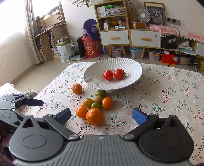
How far from the point at (112,21) is the plate at (91,78)?
Options: 240 cm | 110 cm | 162 cm
110 cm
please estimate depth for the point at (160,66)
Options: 9 cm | 35 cm | 18 cm | 70 cm
35 cm
How far does the plate at (91,78) lie from the point of view of this shot?
Options: 33 cm | 20 cm
33 cm
